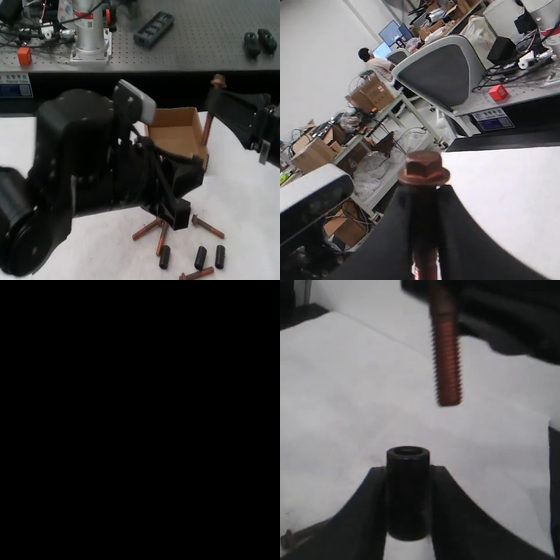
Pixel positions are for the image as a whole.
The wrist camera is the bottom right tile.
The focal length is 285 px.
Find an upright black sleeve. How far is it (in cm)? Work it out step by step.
Location: (408, 496)
Edges: (408, 446), (408, 540)
Size in the image = 540 - 446 = 94 px
Actual size ~ 3.5 cm
Depth = focal length * actual size / size in the image = 285 * 3.5 / 94 = 10.6 cm
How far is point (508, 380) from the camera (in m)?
0.61
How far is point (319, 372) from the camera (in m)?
0.57
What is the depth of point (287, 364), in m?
0.57
